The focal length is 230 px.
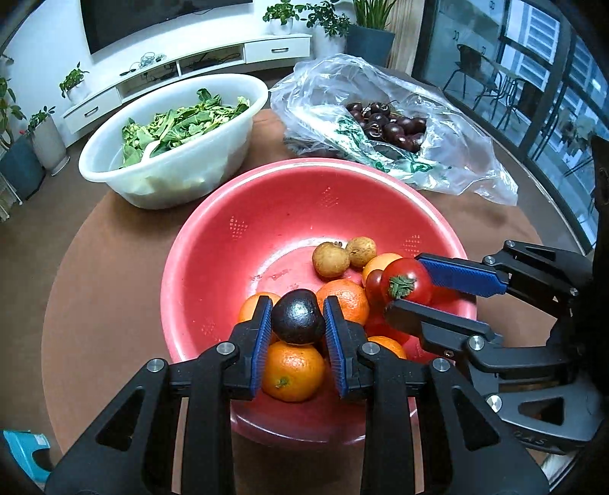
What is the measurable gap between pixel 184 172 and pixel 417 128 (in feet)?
0.97

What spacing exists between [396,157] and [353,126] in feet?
0.18

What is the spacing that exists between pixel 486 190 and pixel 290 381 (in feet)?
0.94

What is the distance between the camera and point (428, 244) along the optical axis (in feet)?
0.54

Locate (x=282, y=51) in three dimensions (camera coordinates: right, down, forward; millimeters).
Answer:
(-107, -1451, 1331)

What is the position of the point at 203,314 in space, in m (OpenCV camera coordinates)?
(-0.058, 0.043, 0.135)

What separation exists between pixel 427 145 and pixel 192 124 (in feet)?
0.90

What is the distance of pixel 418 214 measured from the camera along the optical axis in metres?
0.17

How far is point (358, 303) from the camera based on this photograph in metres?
0.15

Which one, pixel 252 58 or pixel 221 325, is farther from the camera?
pixel 252 58

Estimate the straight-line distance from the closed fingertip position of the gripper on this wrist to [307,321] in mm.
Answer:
14

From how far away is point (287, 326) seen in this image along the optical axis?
0.386 feet

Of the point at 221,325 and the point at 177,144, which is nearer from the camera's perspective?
the point at 221,325

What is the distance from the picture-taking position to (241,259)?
0.594 feet

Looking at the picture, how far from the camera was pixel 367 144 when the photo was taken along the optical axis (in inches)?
8.22

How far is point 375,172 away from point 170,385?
0.645ft

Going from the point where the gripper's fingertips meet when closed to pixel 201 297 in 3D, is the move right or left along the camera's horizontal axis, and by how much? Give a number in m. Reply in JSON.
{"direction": "left", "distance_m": 0.061}

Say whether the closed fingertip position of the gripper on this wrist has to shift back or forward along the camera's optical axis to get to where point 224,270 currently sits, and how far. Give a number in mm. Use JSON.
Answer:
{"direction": "forward", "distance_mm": 36}

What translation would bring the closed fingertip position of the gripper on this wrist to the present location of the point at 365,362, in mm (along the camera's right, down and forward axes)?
(24, 7, -57)

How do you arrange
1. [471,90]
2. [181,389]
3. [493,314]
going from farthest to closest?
[471,90] → [493,314] → [181,389]

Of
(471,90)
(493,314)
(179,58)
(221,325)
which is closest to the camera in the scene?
(221,325)

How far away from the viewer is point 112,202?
0.25m

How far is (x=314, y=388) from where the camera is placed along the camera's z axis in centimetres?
11.4

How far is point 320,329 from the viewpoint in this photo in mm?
121

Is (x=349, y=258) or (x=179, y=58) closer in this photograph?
(x=349, y=258)

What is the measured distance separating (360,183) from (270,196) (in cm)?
7.5

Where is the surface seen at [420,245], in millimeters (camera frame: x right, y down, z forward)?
(98, 1, 169)
